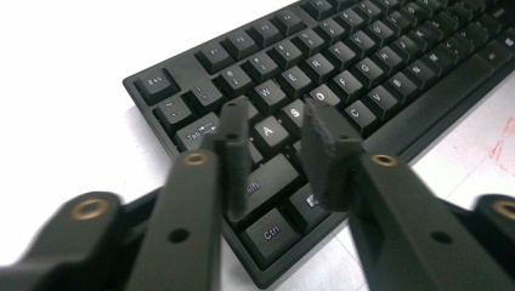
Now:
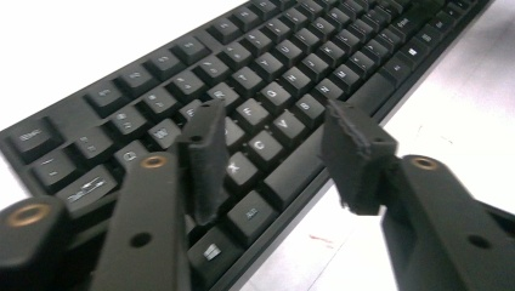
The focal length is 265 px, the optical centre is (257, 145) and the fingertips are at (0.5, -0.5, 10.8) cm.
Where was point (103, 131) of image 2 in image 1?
[213, 84]
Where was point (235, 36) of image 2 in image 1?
[329, 14]
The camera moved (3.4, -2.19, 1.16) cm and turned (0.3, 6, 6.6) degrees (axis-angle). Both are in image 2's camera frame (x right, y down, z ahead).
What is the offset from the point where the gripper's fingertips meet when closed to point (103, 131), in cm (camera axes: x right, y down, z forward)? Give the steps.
Same point in image 1: (213, 84)
Lens distortion: small
Without the rotation = (213, 84) rotated by (-0.3, -6, -6.6) degrees = (177, 91)
Disparity in x = 177 - 103 = 74 px
Pixels from centre = 177 - 257 = -80 px
Depth = (focal length · move right - pixels from centre · move ahead) / disparity = (265 · 3.4 - (-80) · 1.16) / 74 = (901 - (-92.8)) / 74 = 993.8 / 74 = 13.4 cm
Right of the camera = (x - centre x) · depth / focal length = (103 - 257) · 13.4 / 265 = -7.8 cm
Down from the camera = (y - centre y) · depth / focal length = (131 - 145) · 13.4 / 265 = -0.7 cm
Offset = (right, down, depth) - fingertips = (-7.8, -0.7, 13.4) - (0.5, -0.5, 10.8) = (-8.3, -0.2, 2.6) cm
Between the fingers? no
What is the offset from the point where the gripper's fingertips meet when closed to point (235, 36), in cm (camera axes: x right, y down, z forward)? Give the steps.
Same point in image 1: (329, 14)
Lens distortion: small
Without the rotation = (329, 14) rotated by (-0.3, -6, -6.6) degrees = (285, 13)
Disparity in x = 285 - 235 = 50 px
Pixels from centre = 285 - 257 = 28 px
Depth = (focal length · move right - pixels from centre · move ahead) / disparity = (265 · 3.4 - 28 · 1.16) / 50 = (901 - 32.48) / 50 = 868.52 / 50 = 17.4 cm
Right of the camera = (x - centre x) · depth / focal length = (235 - 257) · 17.4 / 265 = -1.4 cm
Down from the camera = (y - centre y) · depth / focal length = (36 - 145) · 17.4 / 265 = -7.2 cm
Offset = (right, down, depth) - fingertips = (-1.4, -7.2, 17.4) - (0.5, -0.5, 10.8) = (-1.9, -6.7, 6.6) cm
Between the fingers? no
